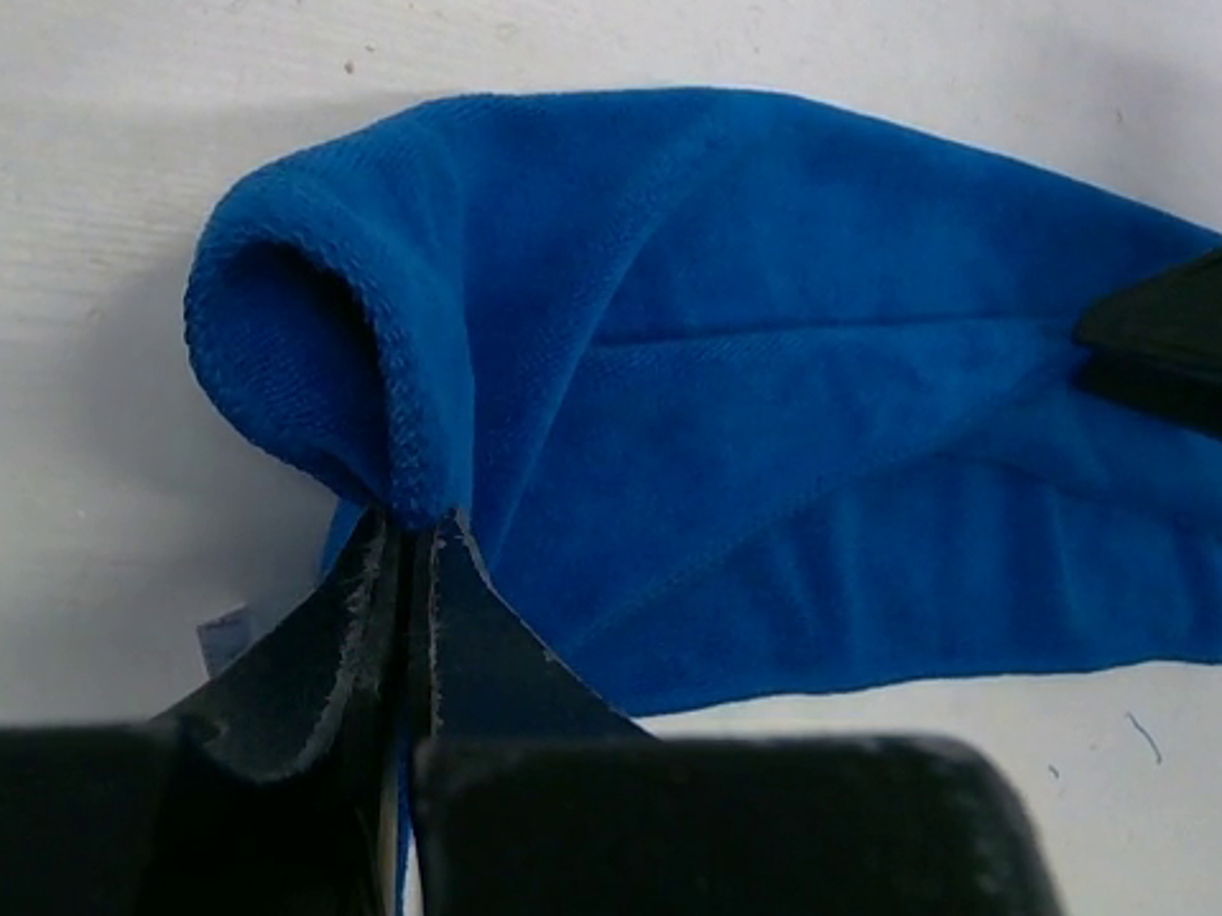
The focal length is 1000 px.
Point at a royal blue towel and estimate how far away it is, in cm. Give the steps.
Pixel: (728, 355)
Endpoints: (719, 94), (741, 698)
Size in the image = sqrt((741 - 719)**2 + (698 - 94)**2) = 604 px
Real size ~ 14.4 cm
Depth = focal length * real size / size in the image = 1000 * 14.4 / 604 = 23.8 cm
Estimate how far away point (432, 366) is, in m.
0.15
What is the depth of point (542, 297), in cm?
20.9
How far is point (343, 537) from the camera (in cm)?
19.4
